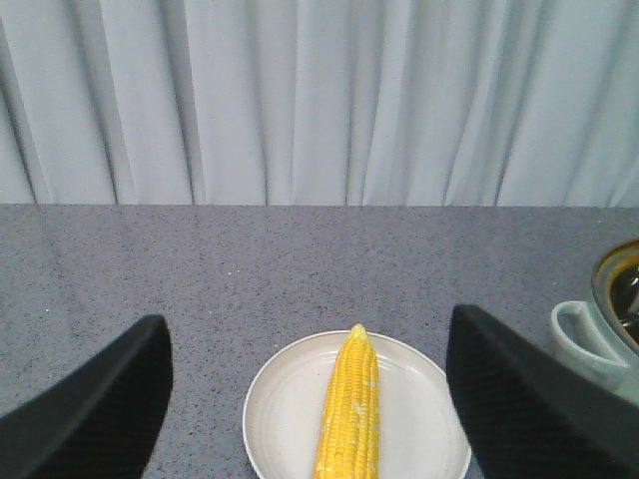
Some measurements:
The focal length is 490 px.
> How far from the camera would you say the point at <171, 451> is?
About 43.3 cm
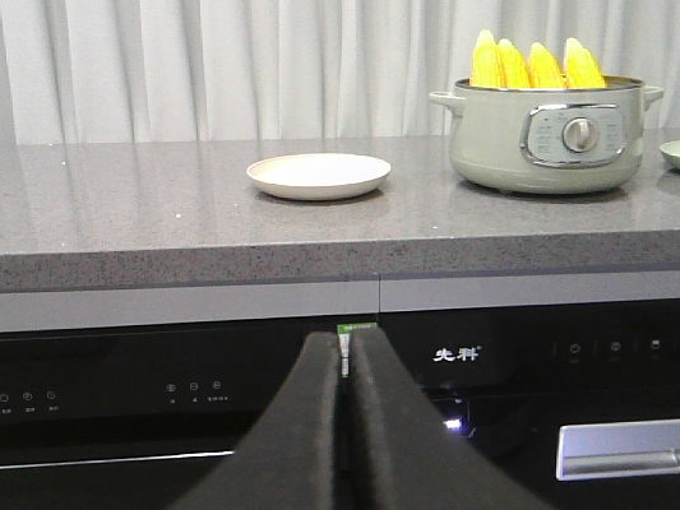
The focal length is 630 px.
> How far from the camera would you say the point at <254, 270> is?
About 65.5 cm
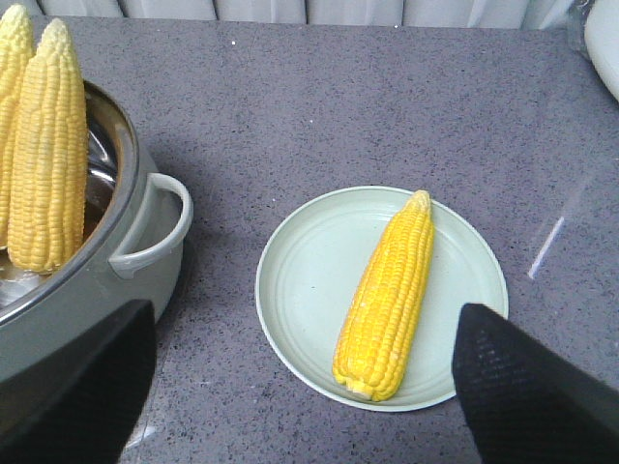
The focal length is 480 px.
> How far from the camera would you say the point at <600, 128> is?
About 51.8 cm
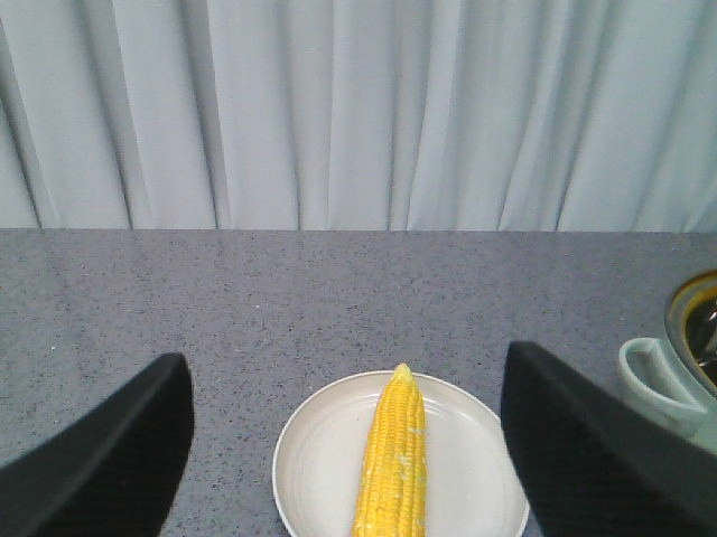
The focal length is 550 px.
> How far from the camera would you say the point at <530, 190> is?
About 76.1 cm
